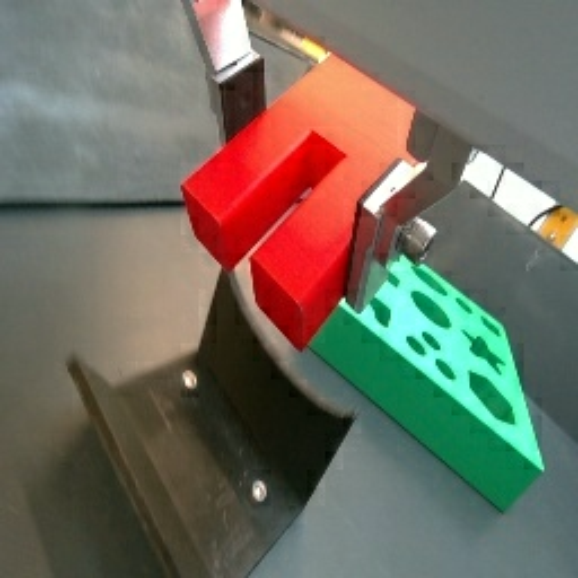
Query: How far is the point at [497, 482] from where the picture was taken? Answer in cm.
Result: The camera is 31.4 cm from the point at [497, 482].
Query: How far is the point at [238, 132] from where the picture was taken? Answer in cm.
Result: The camera is 15.6 cm from the point at [238, 132].
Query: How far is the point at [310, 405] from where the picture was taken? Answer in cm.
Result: The camera is 21.5 cm from the point at [310, 405].
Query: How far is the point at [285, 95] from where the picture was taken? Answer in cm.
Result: The camera is 16.0 cm from the point at [285, 95].
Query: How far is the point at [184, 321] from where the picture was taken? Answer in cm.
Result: The camera is 30.2 cm from the point at [184, 321].
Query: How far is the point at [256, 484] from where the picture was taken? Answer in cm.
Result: The camera is 21.8 cm from the point at [256, 484].
